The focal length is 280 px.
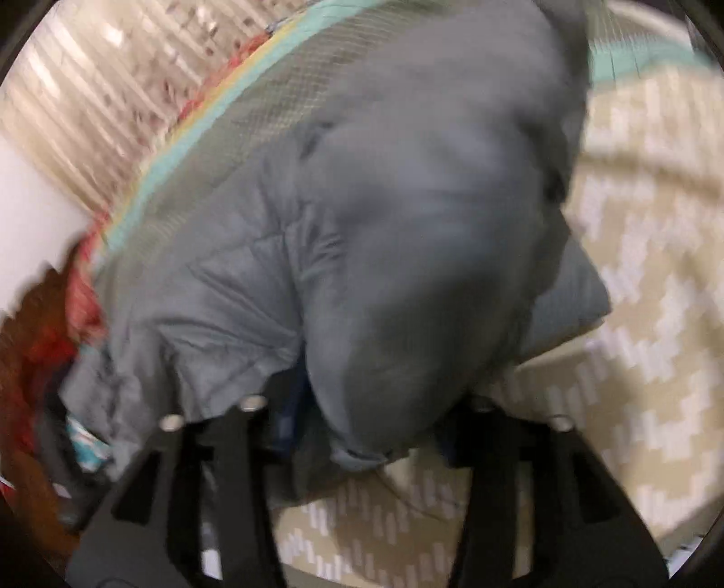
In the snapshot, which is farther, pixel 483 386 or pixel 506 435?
pixel 483 386

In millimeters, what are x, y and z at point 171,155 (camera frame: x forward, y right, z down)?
(412, -390, -259)

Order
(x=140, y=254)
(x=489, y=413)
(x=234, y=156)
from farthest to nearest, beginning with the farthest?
1. (x=140, y=254)
2. (x=234, y=156)
3. (x=489, y=413)

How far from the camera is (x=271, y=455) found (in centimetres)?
6.4

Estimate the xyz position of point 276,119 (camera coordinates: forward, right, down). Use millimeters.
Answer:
(319, -124, -227)

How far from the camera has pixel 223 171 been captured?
359 millimetres

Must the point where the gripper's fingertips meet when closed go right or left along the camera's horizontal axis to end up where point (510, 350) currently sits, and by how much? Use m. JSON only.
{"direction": "right", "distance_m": 0.049}

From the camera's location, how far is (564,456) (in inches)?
1.92

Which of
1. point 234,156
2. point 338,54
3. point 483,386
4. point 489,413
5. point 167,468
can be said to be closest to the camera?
point 167,468

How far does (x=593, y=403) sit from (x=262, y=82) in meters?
0.479

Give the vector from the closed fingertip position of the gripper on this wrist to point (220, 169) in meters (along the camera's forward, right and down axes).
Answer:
(0.231, -0.226, -0.214)

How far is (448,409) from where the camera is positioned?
0.080 metres

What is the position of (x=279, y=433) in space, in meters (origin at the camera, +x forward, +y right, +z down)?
(0.069, -0.025, 0.042)

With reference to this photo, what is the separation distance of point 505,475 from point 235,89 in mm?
525

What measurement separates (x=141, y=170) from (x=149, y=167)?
63 millimetres

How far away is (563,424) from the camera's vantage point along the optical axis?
0.199 feet

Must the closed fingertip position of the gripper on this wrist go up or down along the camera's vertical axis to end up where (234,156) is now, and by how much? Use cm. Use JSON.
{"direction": "up", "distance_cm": 22.7}

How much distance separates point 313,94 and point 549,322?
367 millimetres

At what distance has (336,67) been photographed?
11.11 inches

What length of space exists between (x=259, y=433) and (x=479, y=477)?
2.41 inches

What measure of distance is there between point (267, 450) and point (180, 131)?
2.005ft

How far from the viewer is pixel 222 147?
353 millimetres

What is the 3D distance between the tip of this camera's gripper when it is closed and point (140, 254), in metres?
0.602

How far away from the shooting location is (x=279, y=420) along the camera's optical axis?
0.239 feet

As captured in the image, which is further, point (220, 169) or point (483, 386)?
point (220, 169)

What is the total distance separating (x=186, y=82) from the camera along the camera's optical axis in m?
0.692

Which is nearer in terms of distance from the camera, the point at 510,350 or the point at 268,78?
the point at 510,350
